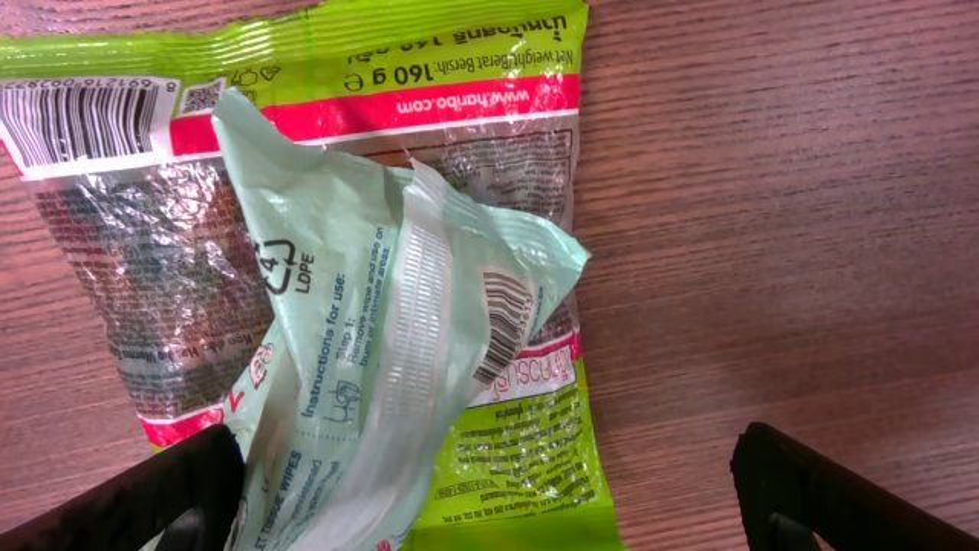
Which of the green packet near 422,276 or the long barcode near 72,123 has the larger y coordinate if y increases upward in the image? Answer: the long barcode
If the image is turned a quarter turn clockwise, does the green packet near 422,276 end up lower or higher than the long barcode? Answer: lower
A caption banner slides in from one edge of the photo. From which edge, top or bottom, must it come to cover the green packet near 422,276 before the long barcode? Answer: bottom
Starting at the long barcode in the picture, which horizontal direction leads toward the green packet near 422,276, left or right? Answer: right
